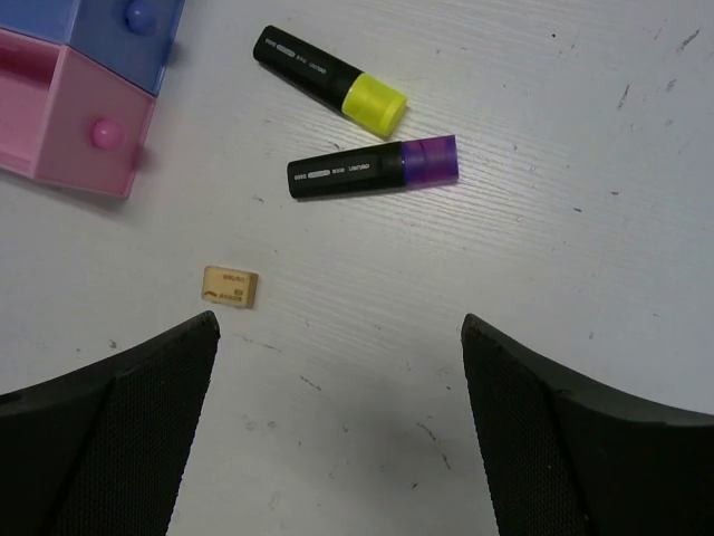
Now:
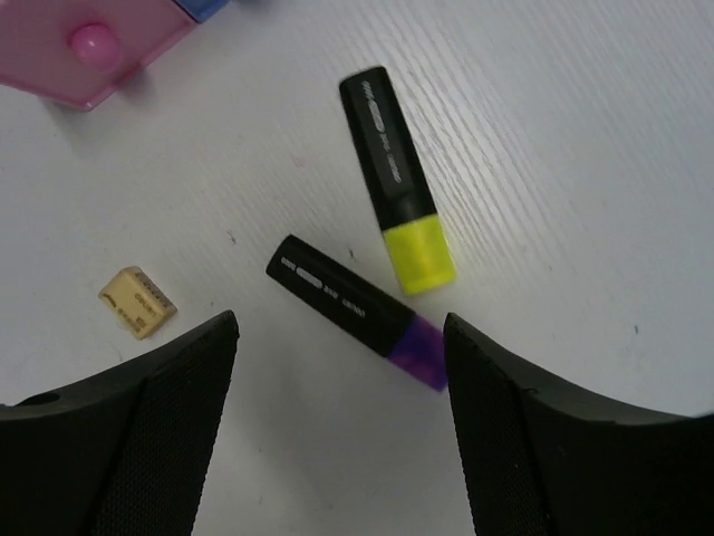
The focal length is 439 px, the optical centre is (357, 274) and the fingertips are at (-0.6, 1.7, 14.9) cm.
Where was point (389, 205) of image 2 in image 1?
[329, 90]
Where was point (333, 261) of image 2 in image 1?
[326, 155]
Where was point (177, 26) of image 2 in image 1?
[146, 105]
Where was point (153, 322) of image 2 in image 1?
[245, 287]
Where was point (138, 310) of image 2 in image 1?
[232, 285]
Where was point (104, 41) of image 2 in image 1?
[110, 127]
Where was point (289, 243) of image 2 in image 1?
[293, 166]
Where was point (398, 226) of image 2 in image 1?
[345, 98]
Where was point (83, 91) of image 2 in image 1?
[117, 182]
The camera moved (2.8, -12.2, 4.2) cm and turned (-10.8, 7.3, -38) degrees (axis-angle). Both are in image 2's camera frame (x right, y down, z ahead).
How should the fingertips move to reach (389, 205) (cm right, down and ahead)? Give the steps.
In image 1: (329, 90)
Lens distortion: small
Corrected for the turn = (329, 90) rotated by (10.8, -7.3, 38) degrees = (431, -4)
Shift in y = -4 - 205 = -209 px
Pixels from centre = -4 - 274 = -278 px
Depth = (focal length * move down - pixels from centre * move ahead) / shift = (439 * (-12.2) - (-278) * 4.2) / (-209) = (-5355.8 - (-1167.6)) / (-209) = -4188.2 / (-209) = 20.0 cm
Right of the camera = (x - centre x) * depth / focal length = (389 - 357) * 20.0 / 439 = 1.5 cm
Down from the camera = (y - centre y) * depth / focal length = (205 - 274) * 20.0 / 439 = -3.1 cm
From the fingertips = (right, down, depth) - fingertips = (1.5, -3.1, 20.0) - (-0.6, 1.7, 14.9) = (2.1, -4.8, 5.1) cm
If I closed now, would that point be between the fingertips? no
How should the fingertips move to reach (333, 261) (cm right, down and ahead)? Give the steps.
In image 1: (326, 155)
Lens distortion: small
Corrected for the turn = (326, 155) rotated by (10.8, -7.3, 38) degrees = (384, 53)
Shift in y = 53 - 261 = -208 px
Pixels from centre = 53 - 274 = -221 px
Depth = (focal length * move down - pixels from centre * move ahead) / shift = (439 * (-12.2) - (-221) * 4.2) / (-208) = (-5355.8 - (-928.2)) / (-208) = -4427.6 / (-208) = 21.3 cm
Right of the camera = (x - centre x) * depth / focal length = (333 - 357) * 21.3 / 439 = -1.2 cm
Down from the camera = (y - centre y) * depth / focal length = (261 - 274) * 21.3 / 439 = -0.6 cm
From the fingertips = (right, down, depth) - fingertips = (-1.2, -0.6, 21.3) - (-0.6, 1.7, 14.9) = (-0.6, -2.3, 6.4) cm
If I closed now, would that point be between the fingertips? no
